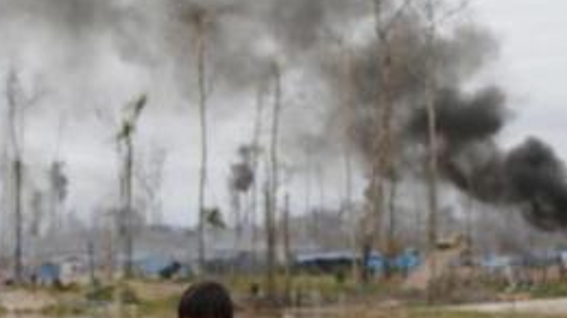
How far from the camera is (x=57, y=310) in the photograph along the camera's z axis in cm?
6476

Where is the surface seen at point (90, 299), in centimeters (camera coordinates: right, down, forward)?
(-739, 538, 7011)

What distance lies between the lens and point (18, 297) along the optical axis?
71.7 m

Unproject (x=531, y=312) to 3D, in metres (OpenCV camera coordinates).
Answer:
(8.12, 5.05, 60.52)

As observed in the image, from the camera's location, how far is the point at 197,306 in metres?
8.34

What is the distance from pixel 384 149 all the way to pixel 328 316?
19710 mm

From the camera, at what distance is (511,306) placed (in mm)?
64485

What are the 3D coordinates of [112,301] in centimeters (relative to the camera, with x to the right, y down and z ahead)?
(-650, 542, 6957)

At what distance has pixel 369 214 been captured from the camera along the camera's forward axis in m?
79.7

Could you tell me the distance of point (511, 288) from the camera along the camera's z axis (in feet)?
245

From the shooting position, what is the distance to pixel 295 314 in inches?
2452

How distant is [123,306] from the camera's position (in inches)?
2671

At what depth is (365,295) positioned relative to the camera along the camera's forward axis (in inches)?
2763
